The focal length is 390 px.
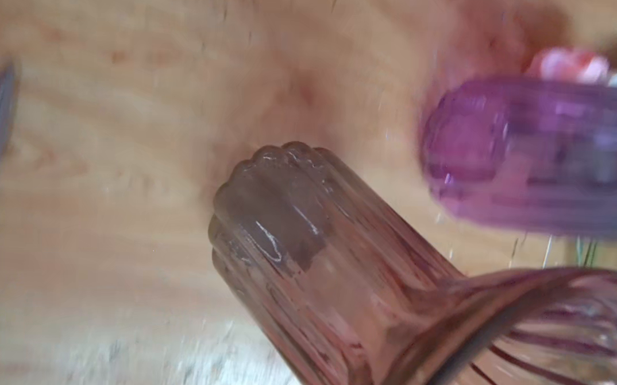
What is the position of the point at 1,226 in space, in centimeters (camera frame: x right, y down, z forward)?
(-17.5, 1.9, 24.1)

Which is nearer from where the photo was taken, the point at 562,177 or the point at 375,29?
the point at 562,177

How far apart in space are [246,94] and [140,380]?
194 millimetres

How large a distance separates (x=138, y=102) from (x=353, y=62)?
143 mm

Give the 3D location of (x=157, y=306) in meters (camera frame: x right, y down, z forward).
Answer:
(-0.099, 0.071, 0.268)

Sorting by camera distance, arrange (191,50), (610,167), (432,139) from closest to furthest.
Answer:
(610,167) → (191,50) → (432,139)

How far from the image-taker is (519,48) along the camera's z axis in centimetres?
30.7

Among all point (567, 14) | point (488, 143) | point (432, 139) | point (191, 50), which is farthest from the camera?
point (567, 14)

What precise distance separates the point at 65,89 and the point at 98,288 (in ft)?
0.38

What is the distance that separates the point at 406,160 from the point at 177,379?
22.3 centimetres

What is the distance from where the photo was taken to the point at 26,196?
0.24 meters

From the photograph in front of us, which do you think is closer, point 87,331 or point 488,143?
point 488,143

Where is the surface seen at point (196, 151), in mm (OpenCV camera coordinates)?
(-71, -25, 260)

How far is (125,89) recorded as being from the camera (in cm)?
24.6

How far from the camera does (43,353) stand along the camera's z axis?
25.6cm

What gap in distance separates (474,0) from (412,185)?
14.2 cm

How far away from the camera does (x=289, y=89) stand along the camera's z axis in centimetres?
26.8

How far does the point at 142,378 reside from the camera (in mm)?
272

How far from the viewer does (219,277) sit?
0.28 metres

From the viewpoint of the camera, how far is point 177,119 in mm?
255

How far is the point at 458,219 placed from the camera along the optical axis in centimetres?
31.5
